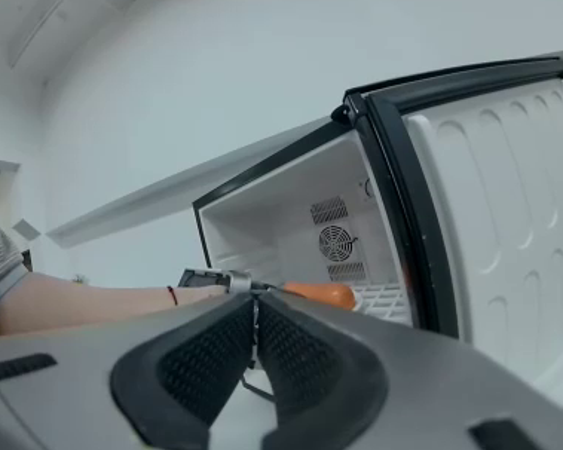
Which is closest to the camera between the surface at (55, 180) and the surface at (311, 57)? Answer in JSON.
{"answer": "surface at (311, 57)"}
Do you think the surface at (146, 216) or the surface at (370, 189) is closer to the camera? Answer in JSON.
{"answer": "surface at (370, 189)"}
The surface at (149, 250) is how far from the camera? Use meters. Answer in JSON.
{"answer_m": 1.192}
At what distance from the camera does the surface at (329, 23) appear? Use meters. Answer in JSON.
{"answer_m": 0.778}
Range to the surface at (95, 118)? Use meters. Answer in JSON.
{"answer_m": 1.105}
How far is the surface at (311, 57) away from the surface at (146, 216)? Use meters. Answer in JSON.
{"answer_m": 1.217}
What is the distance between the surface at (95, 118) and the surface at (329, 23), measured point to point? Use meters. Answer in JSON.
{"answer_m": 1.553}
